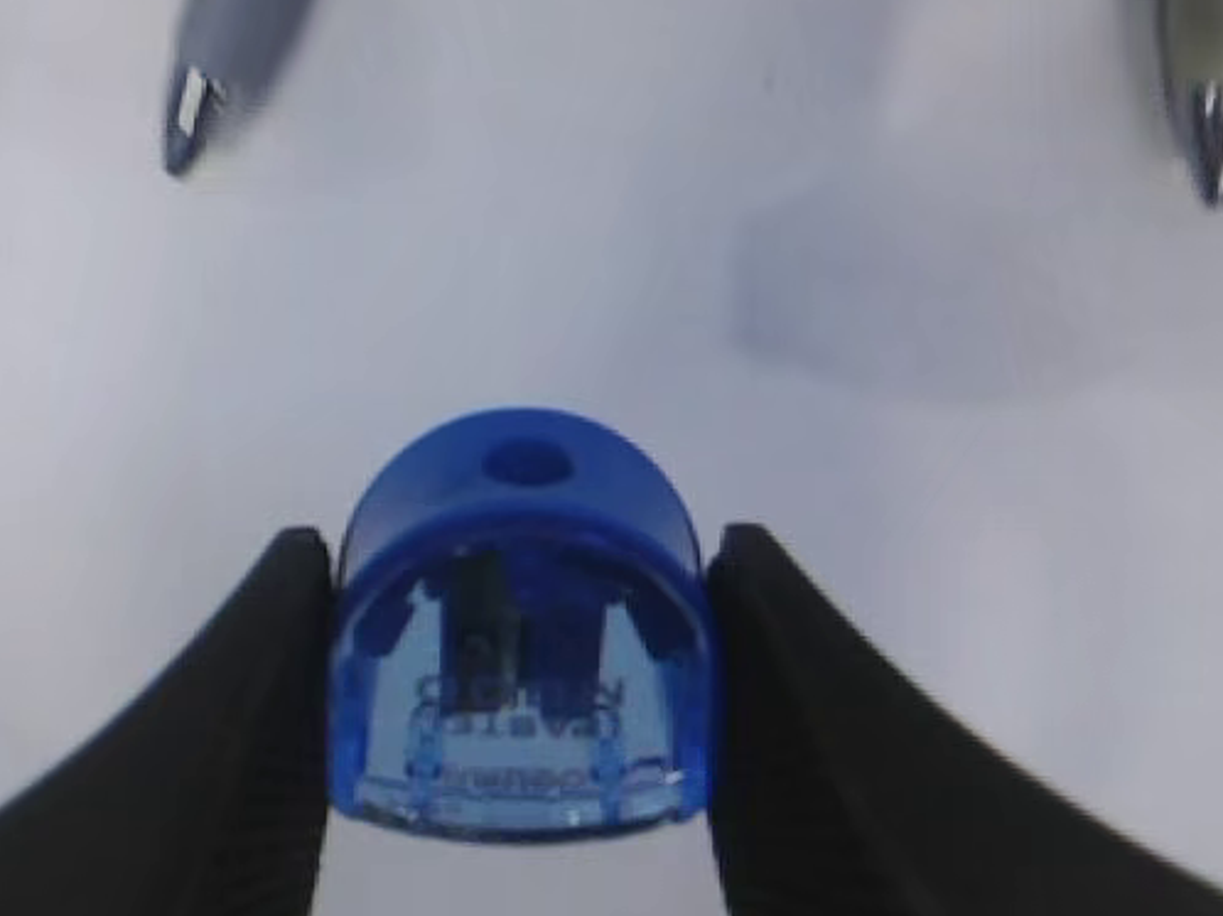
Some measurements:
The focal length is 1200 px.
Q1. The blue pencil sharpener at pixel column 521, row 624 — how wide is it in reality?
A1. My estimate is 3.2 centimeters.

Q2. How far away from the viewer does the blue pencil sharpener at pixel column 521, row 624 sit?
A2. Maybe 10.3 centimeters.

